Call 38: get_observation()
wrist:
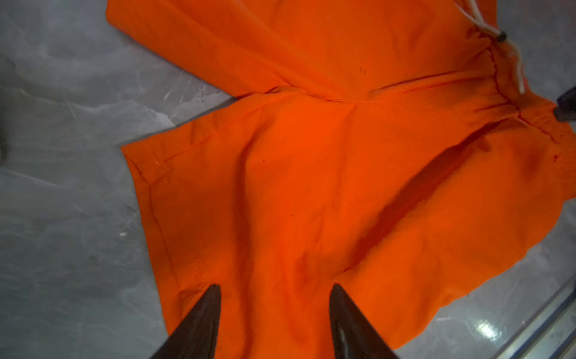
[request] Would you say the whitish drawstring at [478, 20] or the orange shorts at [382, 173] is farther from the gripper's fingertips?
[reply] The whitish drawstring.
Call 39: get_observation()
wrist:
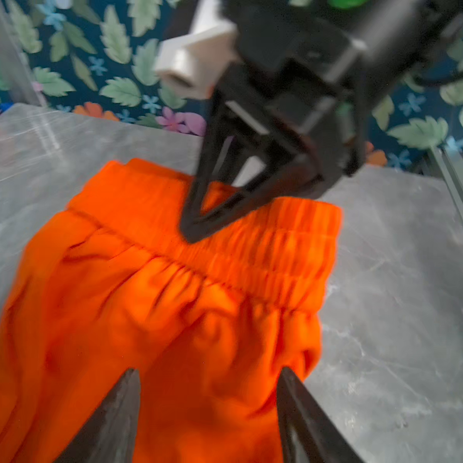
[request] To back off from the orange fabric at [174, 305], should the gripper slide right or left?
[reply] Right.
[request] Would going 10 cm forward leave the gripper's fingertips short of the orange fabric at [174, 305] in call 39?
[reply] No.
